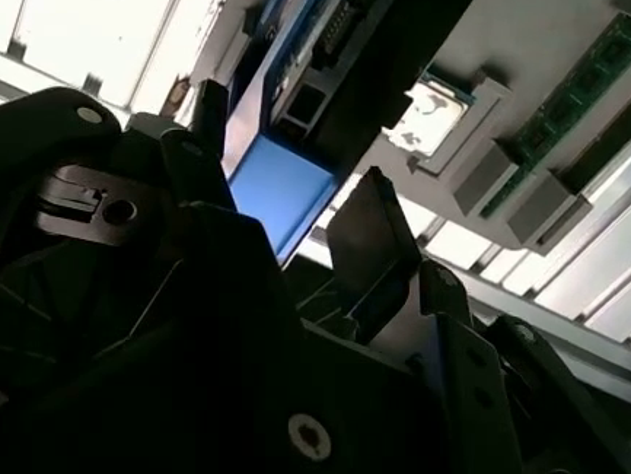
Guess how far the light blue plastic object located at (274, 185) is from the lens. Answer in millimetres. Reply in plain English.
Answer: In camera coordinates, the light blue plastic object located at (274, 185) has a depth of 130 mm.
